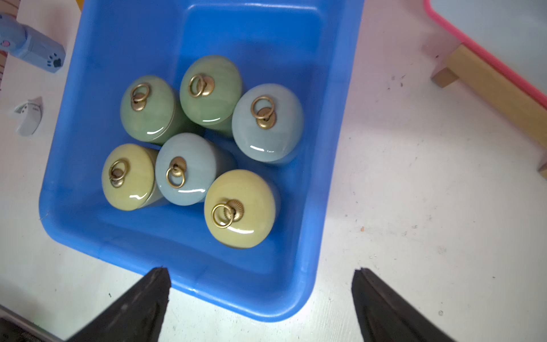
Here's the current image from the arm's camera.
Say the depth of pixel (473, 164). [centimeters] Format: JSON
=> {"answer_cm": 24.6}
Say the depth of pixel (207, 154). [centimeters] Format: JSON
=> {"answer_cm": 22.5}
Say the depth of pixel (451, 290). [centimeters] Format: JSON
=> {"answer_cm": 24.1}
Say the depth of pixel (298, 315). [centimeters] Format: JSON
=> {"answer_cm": 27.4}
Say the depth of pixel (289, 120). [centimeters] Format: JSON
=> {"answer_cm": 19.9}
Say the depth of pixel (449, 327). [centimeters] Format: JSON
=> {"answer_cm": 23.8}
